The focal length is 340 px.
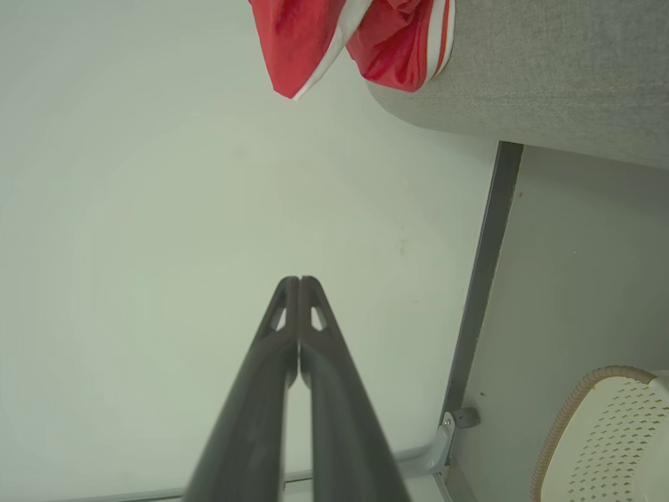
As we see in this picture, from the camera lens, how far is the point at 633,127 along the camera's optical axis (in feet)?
0.516

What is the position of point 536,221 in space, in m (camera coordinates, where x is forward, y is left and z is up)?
(0.619, -0.357, 0.052)

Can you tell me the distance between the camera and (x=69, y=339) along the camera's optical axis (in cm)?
59.8

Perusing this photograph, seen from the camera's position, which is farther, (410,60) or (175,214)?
(175,214)

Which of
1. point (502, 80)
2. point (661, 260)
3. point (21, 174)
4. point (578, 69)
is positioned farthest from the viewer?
point (21, 174)

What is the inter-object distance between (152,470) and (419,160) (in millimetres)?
949

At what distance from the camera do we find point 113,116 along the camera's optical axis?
483 mm

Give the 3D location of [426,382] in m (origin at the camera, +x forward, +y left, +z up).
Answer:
(0.831, -0.230, -0.324)

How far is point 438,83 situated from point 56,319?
2.326 feet

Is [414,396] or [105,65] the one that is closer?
[105,65]

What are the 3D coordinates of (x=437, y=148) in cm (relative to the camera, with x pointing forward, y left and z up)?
(60.2, -17.7, 17.5)

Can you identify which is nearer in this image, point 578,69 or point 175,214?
point 578,69

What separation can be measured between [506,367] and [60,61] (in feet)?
3.031

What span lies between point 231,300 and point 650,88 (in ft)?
2.030

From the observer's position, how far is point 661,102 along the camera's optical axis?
0.451 ft

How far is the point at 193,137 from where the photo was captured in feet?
1.701

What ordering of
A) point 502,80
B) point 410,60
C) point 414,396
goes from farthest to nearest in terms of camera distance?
point 414,396
point 410,60
point 502,80

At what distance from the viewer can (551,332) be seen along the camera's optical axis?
59.2 centimetres

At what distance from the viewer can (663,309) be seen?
0.420 m

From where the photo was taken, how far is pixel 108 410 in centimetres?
67.8

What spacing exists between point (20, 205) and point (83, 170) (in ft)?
0.391

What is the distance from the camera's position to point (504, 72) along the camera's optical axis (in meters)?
0.203

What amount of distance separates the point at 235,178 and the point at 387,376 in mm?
562
